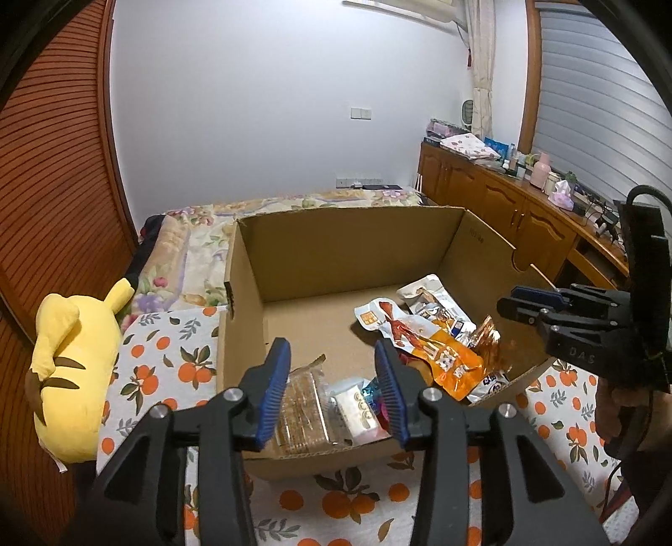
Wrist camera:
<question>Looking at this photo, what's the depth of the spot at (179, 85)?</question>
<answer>46.4 inches</answer>
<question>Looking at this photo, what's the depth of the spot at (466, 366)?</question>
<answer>9.0 inches</answer>
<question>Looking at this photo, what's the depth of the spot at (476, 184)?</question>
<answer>58.4 inches</answer>
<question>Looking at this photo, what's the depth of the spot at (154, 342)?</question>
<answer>10.6 inches</answer>
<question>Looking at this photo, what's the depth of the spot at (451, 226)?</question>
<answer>13.3 inches</answer>
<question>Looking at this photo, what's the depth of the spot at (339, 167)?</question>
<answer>78.1 inches</answer>
